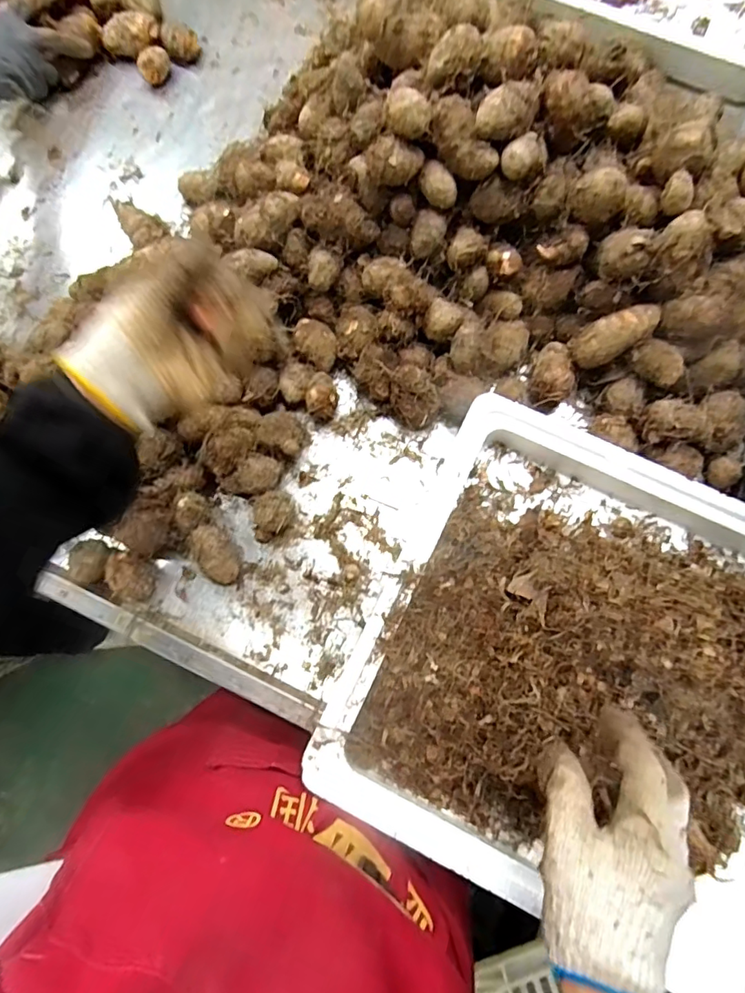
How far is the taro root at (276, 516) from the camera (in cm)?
50.1
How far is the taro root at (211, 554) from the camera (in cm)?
49.3
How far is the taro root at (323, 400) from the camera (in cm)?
53.3
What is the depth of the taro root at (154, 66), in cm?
64.4
